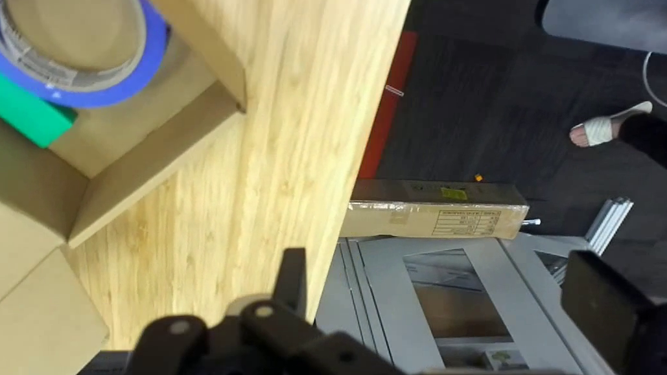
- Which would the camera see as farther away: the spot at <250, 167> or the spot at <657, 181>? Answer in a sentence.
- Between the spot at <657, 181> and the spot at <250, 167>, the one that lies farther from the camera is the spot at <657, 181>.
- Which would the camera see as farther away: the spot at <564, 2> or the spot at <338, 258>? Answer in a sentence.
- Between the spot at <338, 258> and the spot at <564, 2>, the one that lies farther from the camera is the spot at <338, 258>.
- Which would the camera see as farther away: the spot at <377, 53> or the spot at <524, 87>? Answer in a sentence.
- Between the spot at <524, 87> and the spot at <377, 53>, the one that lies farther from the camera is the spot at <524, 87>.
- What's the depth to the spot at <347, 321>? Answer in a sentence.
- The spot at <347, 321> appears at a camera distance of 1.23m.
- The spot at <564, 2> is how far from the spot at <657, 181>? Answer in a sentence.
- The straight-line distance between the spot at <657, 181> and the spot at <564, 2> is 1.53m.
- How far does the spot at <524, 87> sit from the spot at <347, 321>? Answer in a sentence.
- From the spot at <347, 321> to the spot at <524, 87> it is 0.82m.
- How much distance lies between the spot at <338, 258> and the spot at <377, 53>, point to point? Answer in a sentence.
- distance from the spot at <338, 258> to the spot at <377, 53> is roughly 1.12m
